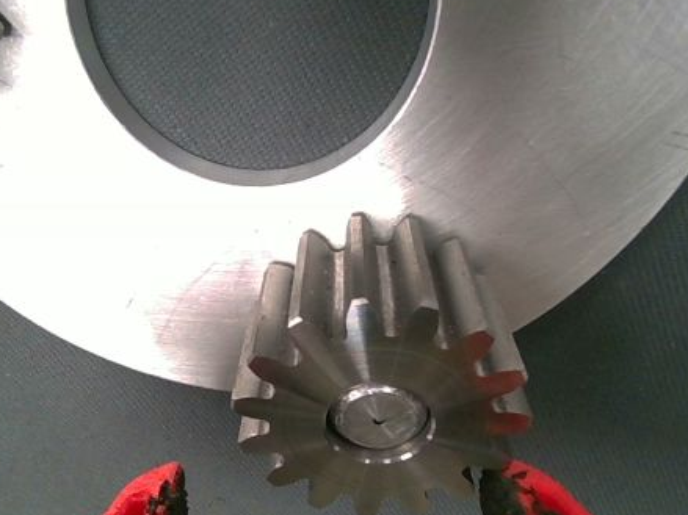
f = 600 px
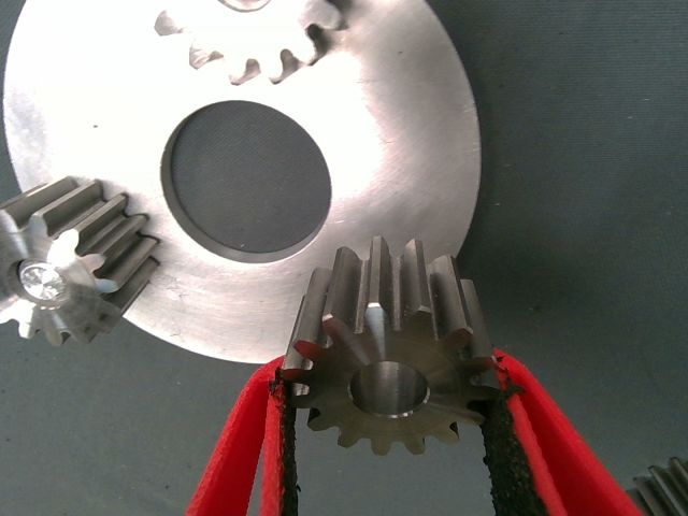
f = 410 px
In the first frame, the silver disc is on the right.
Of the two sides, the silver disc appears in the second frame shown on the left.
